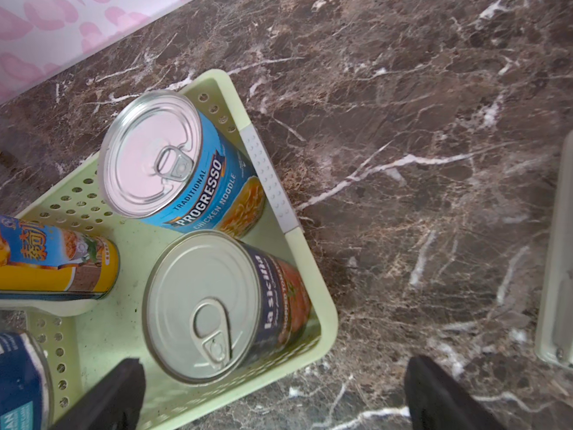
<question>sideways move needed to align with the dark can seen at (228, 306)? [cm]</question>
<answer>2.4 centimeters to the left</answer>
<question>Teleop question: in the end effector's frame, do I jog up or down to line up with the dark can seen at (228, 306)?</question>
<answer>down</answer>
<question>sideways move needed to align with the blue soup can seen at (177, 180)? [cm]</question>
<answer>6.0 centimeters to the left</answer>
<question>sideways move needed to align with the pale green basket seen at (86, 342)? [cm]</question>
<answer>20.1 centimeters to the left</answer>
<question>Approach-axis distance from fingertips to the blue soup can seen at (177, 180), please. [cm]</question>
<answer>11.2 centimeters</answer>
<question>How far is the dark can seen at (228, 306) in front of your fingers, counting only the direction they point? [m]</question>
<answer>0.056 meters</answer>
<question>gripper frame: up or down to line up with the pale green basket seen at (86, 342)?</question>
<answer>down</answer>
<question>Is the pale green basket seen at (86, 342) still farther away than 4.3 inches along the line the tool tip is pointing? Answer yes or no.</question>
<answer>yes</answer>
